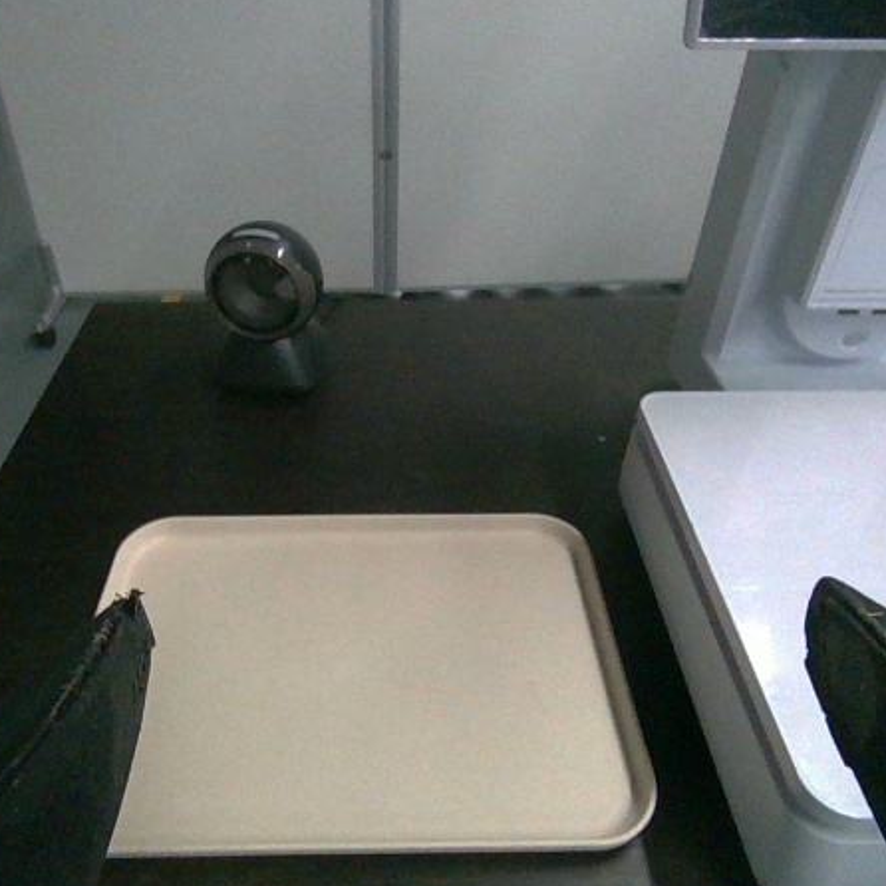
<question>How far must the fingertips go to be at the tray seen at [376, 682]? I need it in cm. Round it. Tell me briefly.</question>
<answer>From the fingertips, the distance to the tray seen at [376, 682] comes to 36 cm.</answer>
